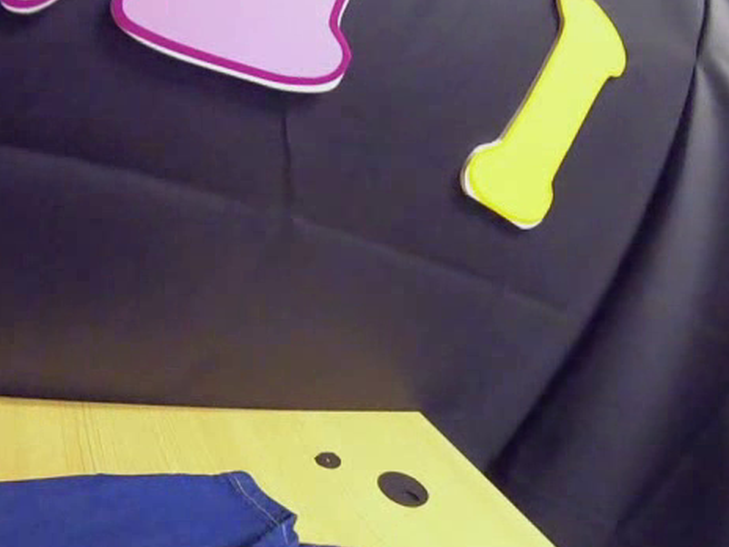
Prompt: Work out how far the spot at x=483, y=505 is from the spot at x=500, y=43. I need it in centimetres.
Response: about 53.3 centimetres

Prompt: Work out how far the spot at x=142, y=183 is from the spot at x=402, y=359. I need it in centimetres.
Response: about 35.9 centimetres

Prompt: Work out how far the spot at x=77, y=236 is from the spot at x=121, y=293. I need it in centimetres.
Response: about 6.7 centimetres

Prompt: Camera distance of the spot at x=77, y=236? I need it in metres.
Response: about 0.306 metres

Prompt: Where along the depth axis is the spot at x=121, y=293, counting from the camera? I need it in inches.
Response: about 13.8 inches

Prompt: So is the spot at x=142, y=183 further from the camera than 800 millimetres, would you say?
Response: no

